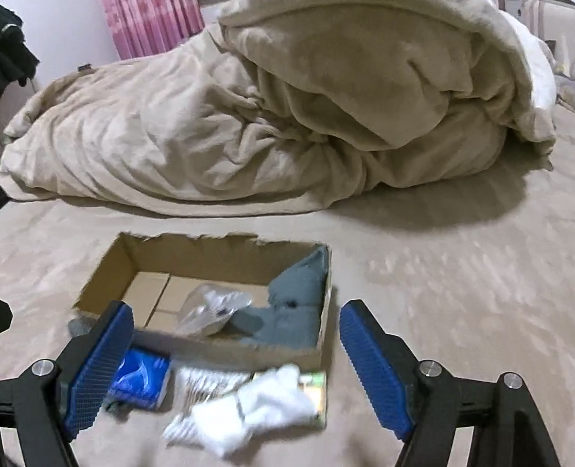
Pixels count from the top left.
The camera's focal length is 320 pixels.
For the log: distance between the spot at (149, 130) and the spot at (375, 56)? I need it in inches. Number only.
13.8

distance from camera to the spot at (164, 48)? I need it in inches. Number only.
91.5

Tell me the distance from the viewpoint to the spot at (149, 130). I need it in inches. Number only.
17.5

What's the range from the camera to the spot at (146, 306)? I need it in inches. Number only.
13.7

The spot at (218, 137) is how far from the camera? I need it in inches. Number only.
16.4

Work out whether the spot at (107, 299) or the spot at (375, 56) is the more distant one.
spot at (107, 299)

